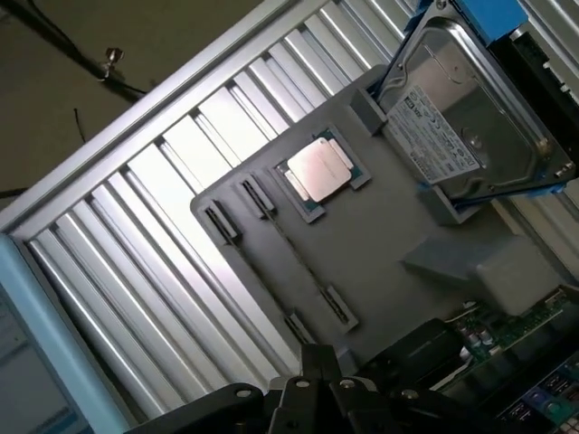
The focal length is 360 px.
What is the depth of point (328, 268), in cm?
29.7
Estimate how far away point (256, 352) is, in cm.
30.3
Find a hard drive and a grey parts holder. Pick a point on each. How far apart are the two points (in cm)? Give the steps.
Hard drive: at (463, 127), depth ≈ 19.0 cm
Grey parts holder: at (322, 261), depth ≈ 29.7 cm
Offset in the image plane ≈ 10.7 cm
Depth offset = 29.7 - 19.0 = 10.7 cm
Straight-line distance = √(offset in the image plane² + depth offset²) = √(10.7² + 10.7²) = 15.1 cm
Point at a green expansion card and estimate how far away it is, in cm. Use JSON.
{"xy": [489, 332], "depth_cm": 22.7}
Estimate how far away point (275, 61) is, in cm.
31.3
